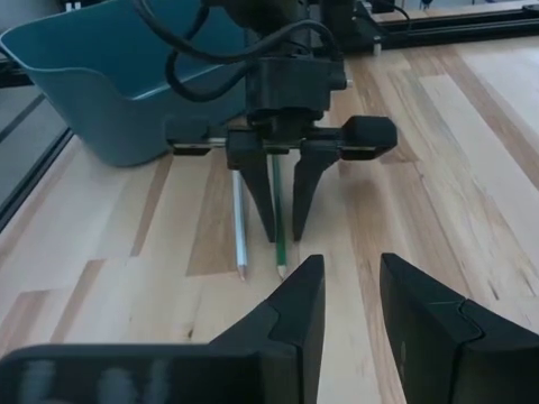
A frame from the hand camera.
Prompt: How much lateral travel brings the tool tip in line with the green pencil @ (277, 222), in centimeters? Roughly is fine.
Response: Maybe 5 centimeters to the left.

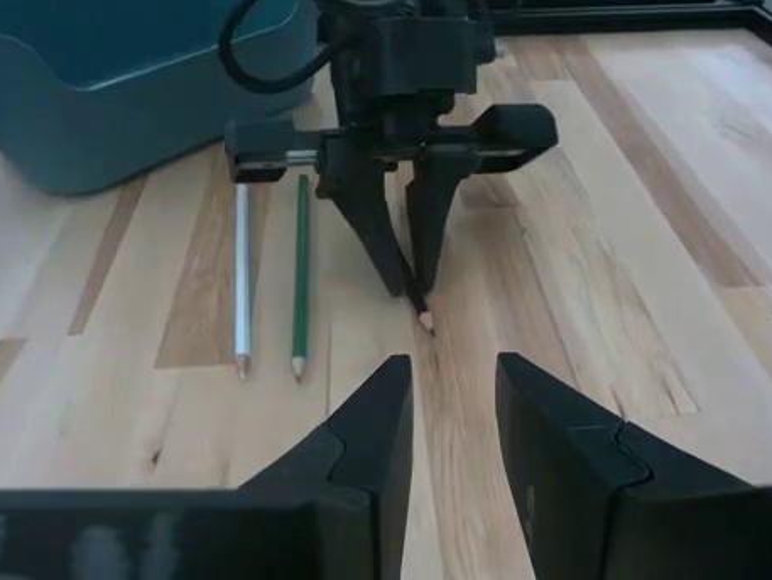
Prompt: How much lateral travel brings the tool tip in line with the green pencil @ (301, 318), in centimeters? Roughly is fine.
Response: Maybe 7 centimeters to the left.

